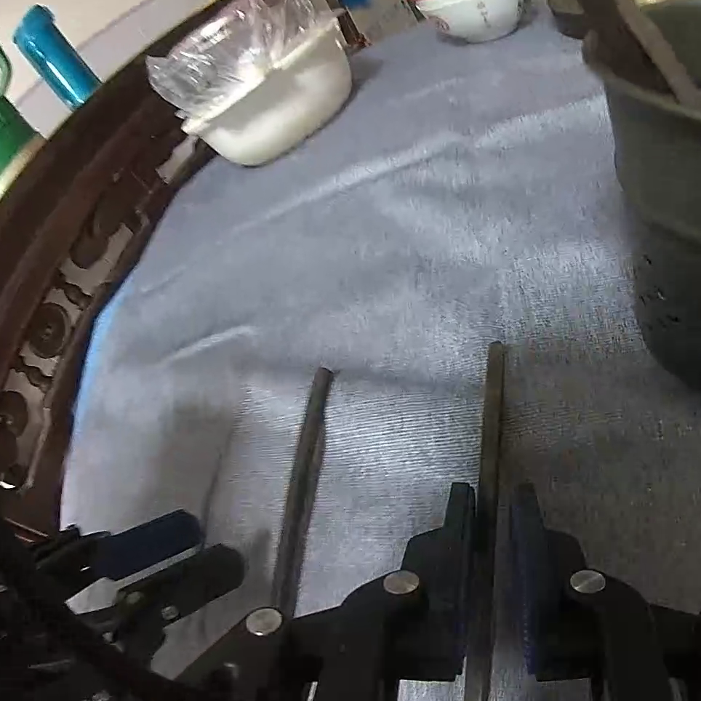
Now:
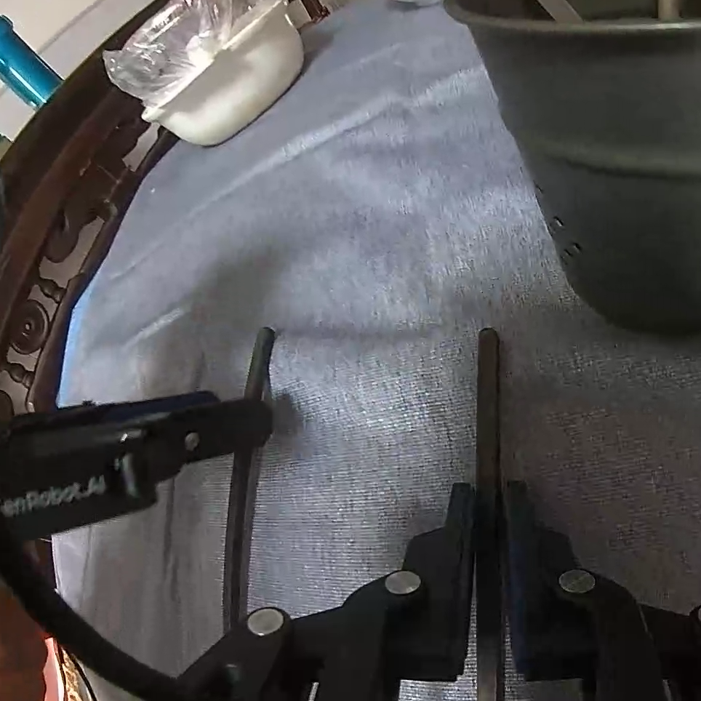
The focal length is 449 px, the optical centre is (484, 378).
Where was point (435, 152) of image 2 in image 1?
[503, 199]
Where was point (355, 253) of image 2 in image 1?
[419, 297]
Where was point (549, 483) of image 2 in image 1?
[627, 547]
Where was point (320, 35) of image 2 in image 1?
[367, 63]
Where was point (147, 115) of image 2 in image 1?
[188, 127]
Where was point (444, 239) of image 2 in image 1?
[517, 293]
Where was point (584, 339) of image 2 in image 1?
[663, 406]
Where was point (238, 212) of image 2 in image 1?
[286, 240]
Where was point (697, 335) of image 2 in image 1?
out of view
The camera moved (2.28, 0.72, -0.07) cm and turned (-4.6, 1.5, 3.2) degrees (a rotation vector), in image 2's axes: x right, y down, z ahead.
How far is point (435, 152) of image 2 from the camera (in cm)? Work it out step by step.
In image 1: (503, 199)
Lens distortion: too large to triangulate
Depth by eye ≈ 20.3 cm
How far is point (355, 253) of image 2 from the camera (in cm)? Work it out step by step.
In image 1: (419, 297)
Lens distortion: too large to triangulate
Depth by eye ≈ 19.3 cm
